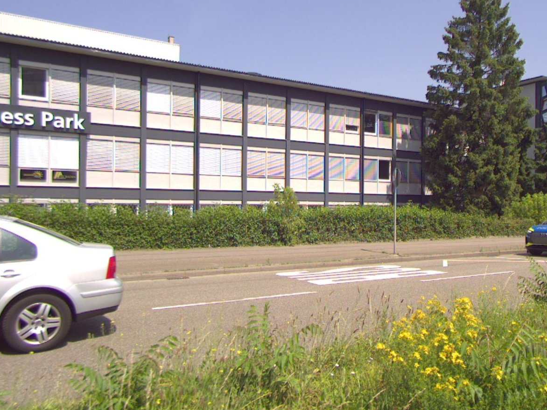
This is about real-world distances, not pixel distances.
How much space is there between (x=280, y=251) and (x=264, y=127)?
728 inches

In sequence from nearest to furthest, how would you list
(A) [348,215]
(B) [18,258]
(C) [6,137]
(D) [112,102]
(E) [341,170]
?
(B) [18,258]
(A) [348,215]
(C) [6,137]
(D) [112,102]
(E) [341,170]

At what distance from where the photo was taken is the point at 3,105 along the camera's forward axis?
25.1 metres

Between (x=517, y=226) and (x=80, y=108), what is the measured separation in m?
25.2

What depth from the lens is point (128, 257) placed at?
225 inches

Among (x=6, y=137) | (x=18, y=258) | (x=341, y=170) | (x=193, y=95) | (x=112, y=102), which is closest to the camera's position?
(x=18, y=258)

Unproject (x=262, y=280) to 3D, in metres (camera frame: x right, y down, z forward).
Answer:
(-0.21, 1.52, 9.66)

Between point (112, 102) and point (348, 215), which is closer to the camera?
point (348, 215)

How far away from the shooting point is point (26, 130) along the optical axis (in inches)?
1012

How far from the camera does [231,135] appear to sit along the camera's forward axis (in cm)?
3072

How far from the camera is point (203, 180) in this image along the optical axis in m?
30.0

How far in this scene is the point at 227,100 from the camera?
30.6 meters

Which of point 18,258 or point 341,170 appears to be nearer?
point 18,258

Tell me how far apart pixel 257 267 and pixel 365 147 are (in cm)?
2532

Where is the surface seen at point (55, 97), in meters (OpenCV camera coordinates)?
(-11.86, -5.65, 26.27)

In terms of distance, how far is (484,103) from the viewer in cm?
3006

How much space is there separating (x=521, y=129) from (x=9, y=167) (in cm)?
3630

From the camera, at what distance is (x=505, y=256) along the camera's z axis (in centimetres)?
1419

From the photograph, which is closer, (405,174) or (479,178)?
(479,178)

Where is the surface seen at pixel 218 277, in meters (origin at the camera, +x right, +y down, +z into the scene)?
(-1.20, 1.54, 10.31)

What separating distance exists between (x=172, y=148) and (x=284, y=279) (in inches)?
827

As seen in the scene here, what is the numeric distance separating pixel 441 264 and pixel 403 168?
2649 centimetres

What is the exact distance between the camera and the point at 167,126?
28891mm
